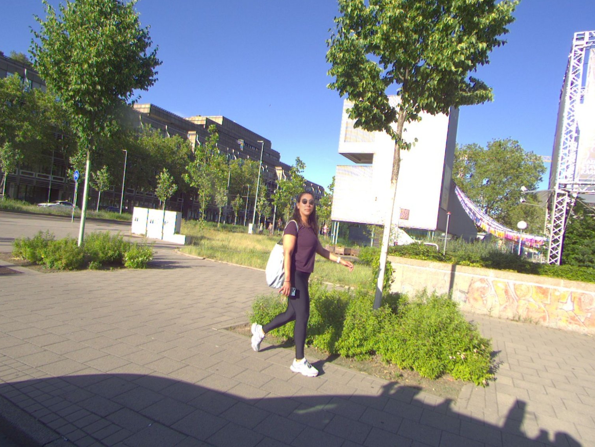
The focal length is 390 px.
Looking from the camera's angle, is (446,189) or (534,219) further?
(534,219)

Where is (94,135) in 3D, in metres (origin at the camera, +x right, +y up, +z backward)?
(-4.71, 1.95, -9.08)

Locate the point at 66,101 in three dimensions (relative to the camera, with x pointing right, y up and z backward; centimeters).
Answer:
(-503, 254, -853)

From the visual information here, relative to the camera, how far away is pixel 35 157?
174ft

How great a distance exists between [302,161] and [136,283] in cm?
3245

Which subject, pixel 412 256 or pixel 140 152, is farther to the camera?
pixel 140 152

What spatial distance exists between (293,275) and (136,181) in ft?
245

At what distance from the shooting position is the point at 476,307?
8142 millimetres

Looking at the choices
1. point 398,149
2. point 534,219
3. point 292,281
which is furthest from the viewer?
point 534,219

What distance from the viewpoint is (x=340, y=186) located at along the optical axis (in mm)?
35954

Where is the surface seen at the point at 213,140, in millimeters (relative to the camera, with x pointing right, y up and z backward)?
(-5748, 5443, -26669)

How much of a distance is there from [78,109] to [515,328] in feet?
32.8

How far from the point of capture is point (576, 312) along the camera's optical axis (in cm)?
734

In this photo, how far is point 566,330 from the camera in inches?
289

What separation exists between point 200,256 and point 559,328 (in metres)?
9.61

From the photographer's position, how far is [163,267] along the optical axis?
9504 mm

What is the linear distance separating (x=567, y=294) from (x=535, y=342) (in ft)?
6.39

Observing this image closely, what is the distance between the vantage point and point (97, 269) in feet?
26.1

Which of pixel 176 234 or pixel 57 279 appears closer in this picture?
pixel 57 279

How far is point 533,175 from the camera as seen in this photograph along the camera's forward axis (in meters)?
67.2

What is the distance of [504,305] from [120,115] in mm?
9399

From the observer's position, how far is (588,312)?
7.23m

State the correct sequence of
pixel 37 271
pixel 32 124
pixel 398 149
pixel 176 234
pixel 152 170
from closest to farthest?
pixel 398 149 < pixel 37 271 < pixel 176 234 < pixel 32 124 < pixel 152 170
